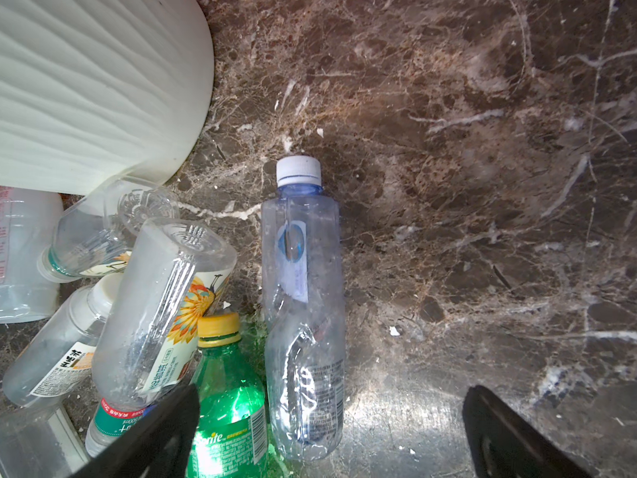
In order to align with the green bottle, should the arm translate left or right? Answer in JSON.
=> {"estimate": "left"}
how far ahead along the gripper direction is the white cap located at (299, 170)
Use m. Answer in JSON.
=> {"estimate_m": 0.121}
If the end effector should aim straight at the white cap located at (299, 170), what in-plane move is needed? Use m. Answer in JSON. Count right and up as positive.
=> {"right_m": -0.022, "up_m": 0.049}
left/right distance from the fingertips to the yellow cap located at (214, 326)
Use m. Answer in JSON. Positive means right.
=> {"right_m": -0.085}
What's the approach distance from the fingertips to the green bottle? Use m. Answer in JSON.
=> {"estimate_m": 0.042}
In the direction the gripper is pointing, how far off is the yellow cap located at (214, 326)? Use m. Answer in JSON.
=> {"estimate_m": 0.088}
